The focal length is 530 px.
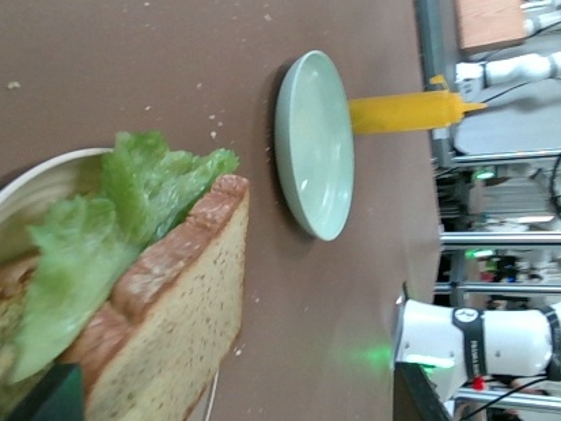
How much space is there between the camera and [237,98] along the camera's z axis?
436 mm

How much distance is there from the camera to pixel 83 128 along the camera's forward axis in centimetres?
27.9

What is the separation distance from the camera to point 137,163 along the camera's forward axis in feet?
0.816

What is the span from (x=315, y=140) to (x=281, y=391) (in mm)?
265

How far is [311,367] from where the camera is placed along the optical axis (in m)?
0.580

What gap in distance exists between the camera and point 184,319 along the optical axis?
236mm

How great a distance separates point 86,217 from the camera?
220 millimetres

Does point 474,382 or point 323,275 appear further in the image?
point 474,382

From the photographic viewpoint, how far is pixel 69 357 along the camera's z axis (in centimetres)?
18.7

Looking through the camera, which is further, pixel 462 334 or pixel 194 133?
pixel 462 334

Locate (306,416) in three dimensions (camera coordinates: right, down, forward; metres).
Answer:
(0.026, 0.212, 0.559)

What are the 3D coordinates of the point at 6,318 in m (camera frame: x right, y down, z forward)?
(-0.107, 0.042, 0.206)

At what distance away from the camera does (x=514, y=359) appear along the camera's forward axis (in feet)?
3.067

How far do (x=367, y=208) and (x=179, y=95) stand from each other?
0.515m

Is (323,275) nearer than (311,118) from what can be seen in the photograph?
No

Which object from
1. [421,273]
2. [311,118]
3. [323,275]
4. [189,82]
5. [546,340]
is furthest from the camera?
[421,273]

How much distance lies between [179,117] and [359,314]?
19.17 inches

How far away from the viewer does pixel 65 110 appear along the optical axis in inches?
10.55

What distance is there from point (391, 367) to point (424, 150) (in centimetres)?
67.6

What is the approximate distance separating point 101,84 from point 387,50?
842 millimetres

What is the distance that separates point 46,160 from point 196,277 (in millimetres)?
96

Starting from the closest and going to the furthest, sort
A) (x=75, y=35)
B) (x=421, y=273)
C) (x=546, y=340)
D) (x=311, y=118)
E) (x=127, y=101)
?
(x=75, y=35) → (x=127, y=101) → (x=311, y=118) → (x=546, y=340) → (x=421, y=273)

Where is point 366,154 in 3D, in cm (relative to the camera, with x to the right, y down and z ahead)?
(13.5, -9.0, 83.0)
